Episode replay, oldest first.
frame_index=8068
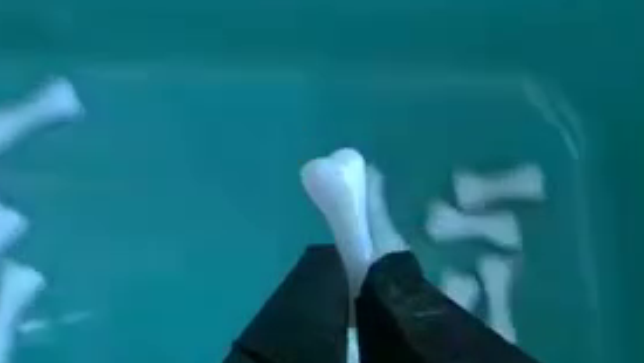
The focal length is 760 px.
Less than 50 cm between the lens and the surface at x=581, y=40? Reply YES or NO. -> YES
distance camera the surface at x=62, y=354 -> I'd estimate 17.3 cm.
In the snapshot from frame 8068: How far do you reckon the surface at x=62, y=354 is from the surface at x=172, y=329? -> Close to 2.5 cm.
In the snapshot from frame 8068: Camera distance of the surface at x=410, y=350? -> Maybe 7.7 cm.
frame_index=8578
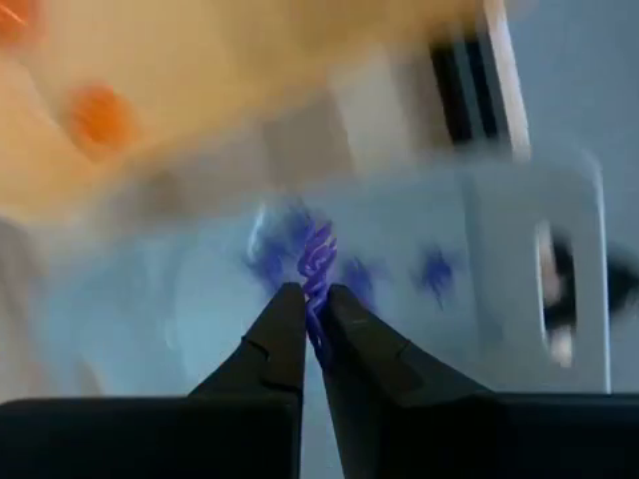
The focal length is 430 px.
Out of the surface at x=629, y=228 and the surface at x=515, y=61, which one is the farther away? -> the surface at x=629, y=228
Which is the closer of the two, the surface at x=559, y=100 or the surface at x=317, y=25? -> The closer one is the surface at x=317, y=25.
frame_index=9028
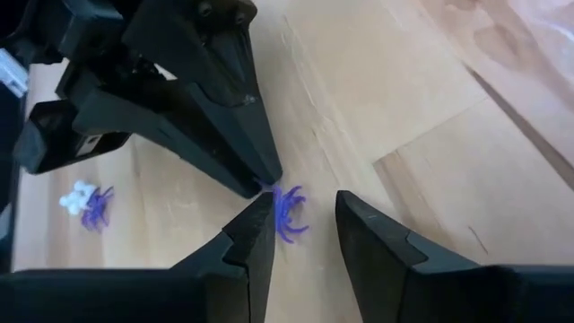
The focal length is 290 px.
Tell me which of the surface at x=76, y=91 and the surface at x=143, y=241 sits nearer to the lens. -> I'd say the surface at x=76, y=91.
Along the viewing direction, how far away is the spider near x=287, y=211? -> Estimated at 12.6 cm.
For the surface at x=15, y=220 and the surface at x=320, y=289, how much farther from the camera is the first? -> 16.3 cm behind.
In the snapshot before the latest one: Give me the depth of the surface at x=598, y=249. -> Somewhere near 16.9 cm.
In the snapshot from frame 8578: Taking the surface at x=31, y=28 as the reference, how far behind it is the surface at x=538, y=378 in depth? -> By about 4.1 cm.
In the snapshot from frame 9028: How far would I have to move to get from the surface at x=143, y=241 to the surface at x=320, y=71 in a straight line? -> My estimate is 13.8 cm.
